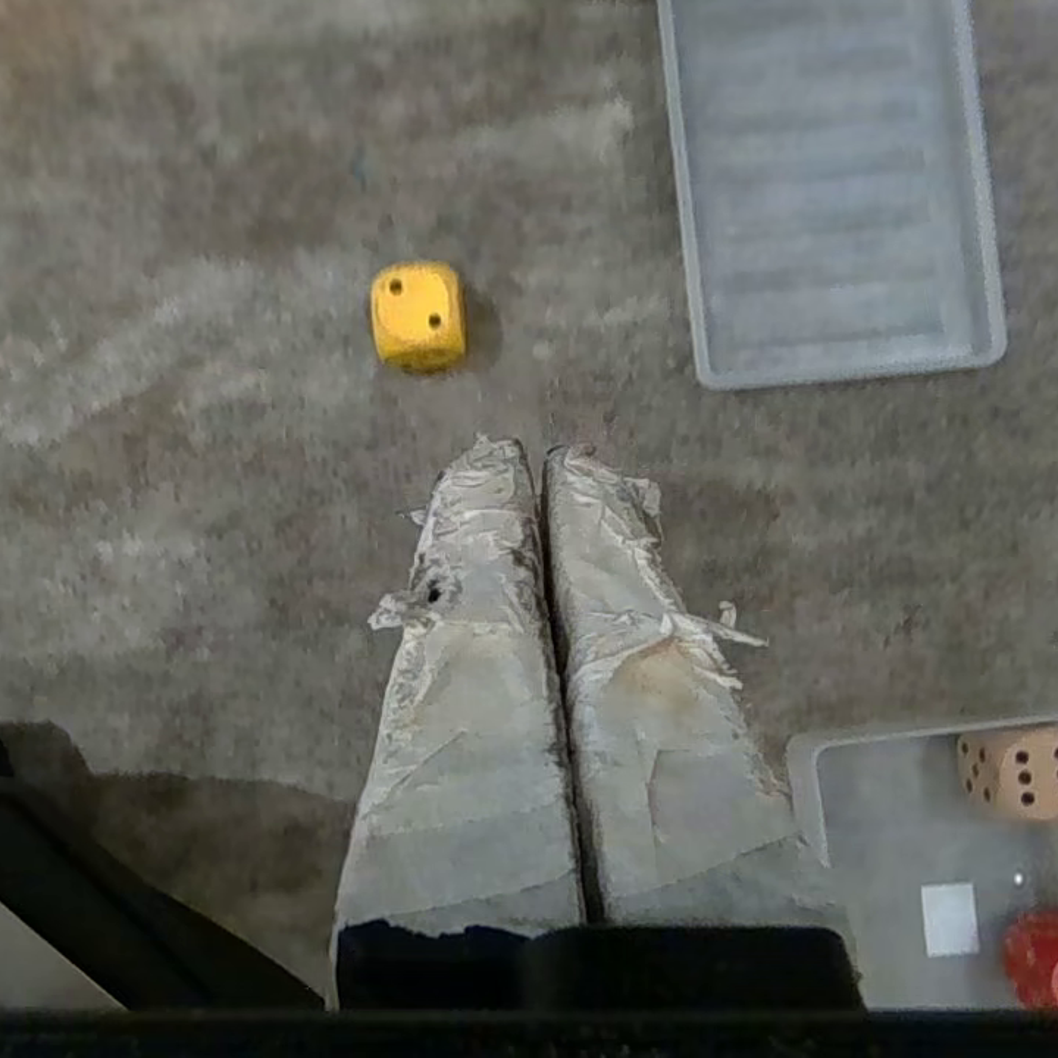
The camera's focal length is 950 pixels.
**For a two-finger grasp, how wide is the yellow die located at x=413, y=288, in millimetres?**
52 mm.

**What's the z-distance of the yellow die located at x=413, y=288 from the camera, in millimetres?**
547 mm.

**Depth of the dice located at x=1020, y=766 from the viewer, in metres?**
0.513 m.

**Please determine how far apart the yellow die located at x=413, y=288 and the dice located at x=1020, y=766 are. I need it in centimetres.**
43.1 cm.

